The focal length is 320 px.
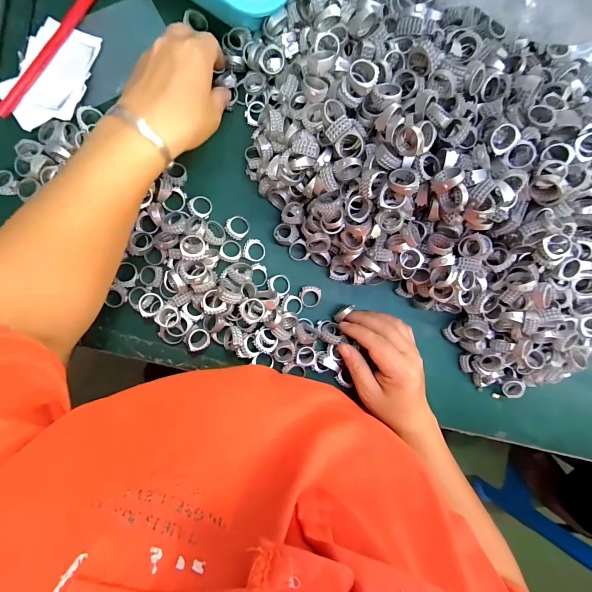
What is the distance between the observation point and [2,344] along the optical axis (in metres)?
0.18

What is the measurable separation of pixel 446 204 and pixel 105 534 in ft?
1.00

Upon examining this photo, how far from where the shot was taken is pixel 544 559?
3.065ft

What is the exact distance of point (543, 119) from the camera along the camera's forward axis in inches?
11.05

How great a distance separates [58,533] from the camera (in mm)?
118

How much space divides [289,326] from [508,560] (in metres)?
0.30

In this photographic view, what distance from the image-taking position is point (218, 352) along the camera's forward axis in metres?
0.34

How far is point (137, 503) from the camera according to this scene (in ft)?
0.45

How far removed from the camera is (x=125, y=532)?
125 mm

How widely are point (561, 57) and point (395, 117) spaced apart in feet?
0.84

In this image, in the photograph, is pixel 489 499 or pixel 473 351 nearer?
pixel 473 351

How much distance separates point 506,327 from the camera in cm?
34.4

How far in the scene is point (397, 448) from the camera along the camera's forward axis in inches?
10.92

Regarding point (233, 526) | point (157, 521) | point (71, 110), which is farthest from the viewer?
point (71, 110)

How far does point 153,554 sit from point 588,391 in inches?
20.12

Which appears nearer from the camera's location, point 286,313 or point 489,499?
point 286,313

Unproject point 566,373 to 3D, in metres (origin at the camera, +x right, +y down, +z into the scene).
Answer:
(0.319, 0.091, 0.382)

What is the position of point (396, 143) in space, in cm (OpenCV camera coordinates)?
(8.2, -12.6, 26.1)

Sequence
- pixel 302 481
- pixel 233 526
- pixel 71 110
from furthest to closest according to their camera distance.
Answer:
1. pixel 71 110
2. pixel 302 481
3. pixel 233 526

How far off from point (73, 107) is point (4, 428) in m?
0.29

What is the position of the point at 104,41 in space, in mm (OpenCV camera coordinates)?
(-190, -251, 307)

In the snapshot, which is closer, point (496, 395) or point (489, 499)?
point (496, 395)

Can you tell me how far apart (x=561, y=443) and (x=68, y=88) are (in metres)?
0.68
